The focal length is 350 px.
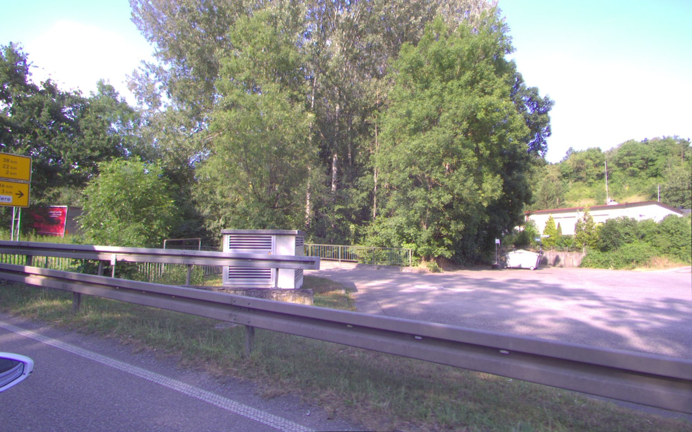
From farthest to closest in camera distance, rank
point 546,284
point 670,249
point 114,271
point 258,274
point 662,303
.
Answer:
point 670,249
point 546,284
point 662,303
point 258,274
point 114,271

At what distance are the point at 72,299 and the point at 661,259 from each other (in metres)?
45.6

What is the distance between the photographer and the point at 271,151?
39.2 feet

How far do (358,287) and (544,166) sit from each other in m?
21.3

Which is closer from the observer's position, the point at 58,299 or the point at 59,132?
the point at 58,299

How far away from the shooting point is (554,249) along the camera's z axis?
45230mm

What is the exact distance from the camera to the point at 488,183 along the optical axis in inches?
776

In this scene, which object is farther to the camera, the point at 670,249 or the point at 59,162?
the point at 670,249

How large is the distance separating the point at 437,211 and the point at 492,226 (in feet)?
33.0

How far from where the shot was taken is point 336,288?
40.0 ft

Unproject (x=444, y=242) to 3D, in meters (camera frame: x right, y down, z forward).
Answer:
(5.99, 1.13, 21.52)

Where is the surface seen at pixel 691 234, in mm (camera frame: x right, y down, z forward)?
(34704, 1153, 35626)

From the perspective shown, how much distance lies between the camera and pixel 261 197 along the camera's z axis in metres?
13.4

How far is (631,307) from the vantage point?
1065cm

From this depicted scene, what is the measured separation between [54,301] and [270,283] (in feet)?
15.3

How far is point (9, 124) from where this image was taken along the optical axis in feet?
61.1

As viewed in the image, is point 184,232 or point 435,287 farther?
point 184,232

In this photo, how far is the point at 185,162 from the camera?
33610mm

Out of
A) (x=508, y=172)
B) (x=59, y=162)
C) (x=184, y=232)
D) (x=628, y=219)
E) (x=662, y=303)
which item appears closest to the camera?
(x=662, y=303)

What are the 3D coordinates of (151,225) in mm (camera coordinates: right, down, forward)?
(-8300, 127, 15028)

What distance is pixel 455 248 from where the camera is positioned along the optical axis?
74.9 ft

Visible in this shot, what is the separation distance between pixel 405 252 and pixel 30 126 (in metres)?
23.0

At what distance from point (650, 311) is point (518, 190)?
14754 mm
